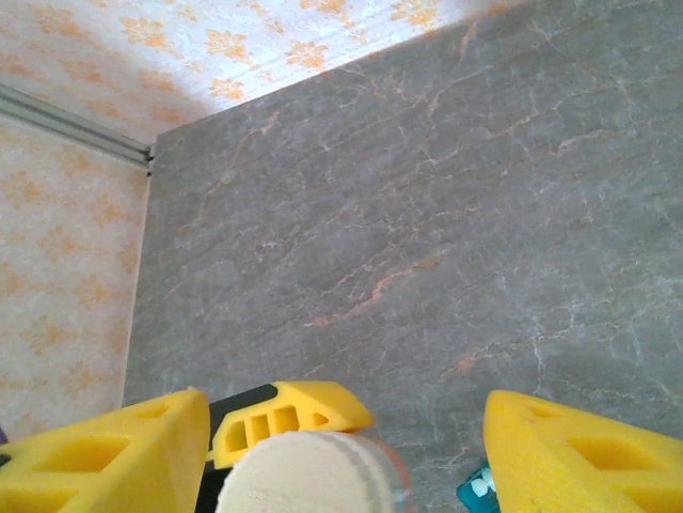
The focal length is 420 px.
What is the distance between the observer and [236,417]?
167mm

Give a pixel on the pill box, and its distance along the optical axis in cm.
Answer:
[477, 493], 33.8 cm

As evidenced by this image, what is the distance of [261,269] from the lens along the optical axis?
530mm

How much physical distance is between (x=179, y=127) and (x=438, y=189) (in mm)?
480

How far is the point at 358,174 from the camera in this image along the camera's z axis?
0.47m

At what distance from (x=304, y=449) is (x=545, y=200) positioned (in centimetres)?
32.7

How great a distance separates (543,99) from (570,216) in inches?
4.40

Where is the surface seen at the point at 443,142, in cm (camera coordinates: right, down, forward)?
(9.9, -11.2, 42.2)

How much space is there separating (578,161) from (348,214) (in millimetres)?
231

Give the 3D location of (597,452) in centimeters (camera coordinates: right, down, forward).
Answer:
(4.3, 3.4, 7.1)

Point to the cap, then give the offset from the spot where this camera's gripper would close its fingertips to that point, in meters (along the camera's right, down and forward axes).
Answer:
(311,475), offset (-0.009, 0.020, 0.010)

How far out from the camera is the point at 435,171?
1.383 ft

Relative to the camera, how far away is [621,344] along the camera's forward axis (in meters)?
0.31

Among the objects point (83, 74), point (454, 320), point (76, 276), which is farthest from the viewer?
point (76, 276)

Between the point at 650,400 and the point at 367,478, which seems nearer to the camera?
the point at 367,478

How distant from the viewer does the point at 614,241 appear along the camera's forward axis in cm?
32.6

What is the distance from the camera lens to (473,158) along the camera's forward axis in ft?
1.32

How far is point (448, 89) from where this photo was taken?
0.43 metres

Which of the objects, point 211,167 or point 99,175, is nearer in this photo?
point 211,167
